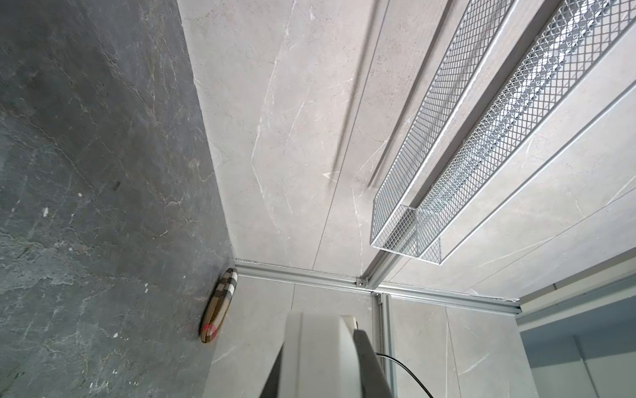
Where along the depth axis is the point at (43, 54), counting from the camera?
The estimated depth of the point at (43, 54) from the camera is 163 millimeters.
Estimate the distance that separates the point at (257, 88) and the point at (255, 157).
From the point at (257, 88) to the point at (255, 157) it is 136 millimeters.
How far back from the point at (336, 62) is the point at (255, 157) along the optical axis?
Measured from the camera, the point at (255, 157) sits behind the point at (336, 62) by 148 millimeters.
